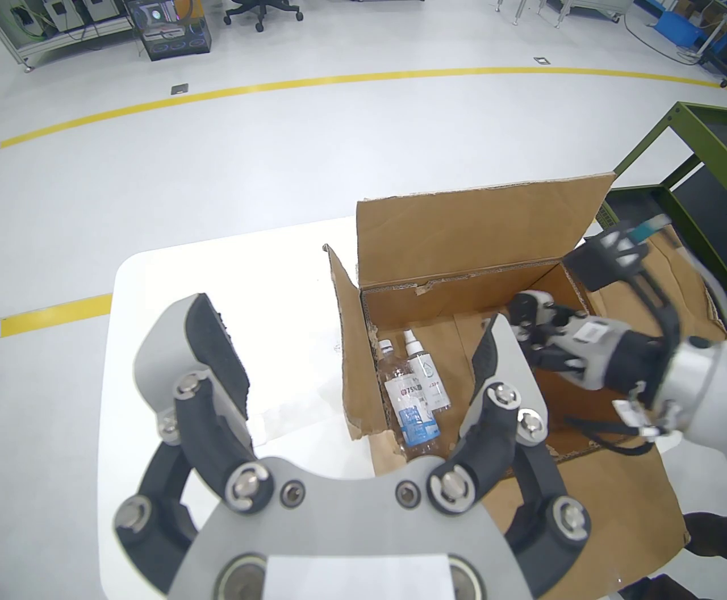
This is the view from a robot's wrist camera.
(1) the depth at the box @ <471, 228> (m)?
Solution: It's 0.305 m away.
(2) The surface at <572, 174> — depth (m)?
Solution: 1.585 m.
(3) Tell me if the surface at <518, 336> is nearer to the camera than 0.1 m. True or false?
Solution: false
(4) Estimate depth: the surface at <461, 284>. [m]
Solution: Roughly 0.389 m.
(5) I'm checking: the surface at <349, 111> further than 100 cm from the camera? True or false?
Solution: true
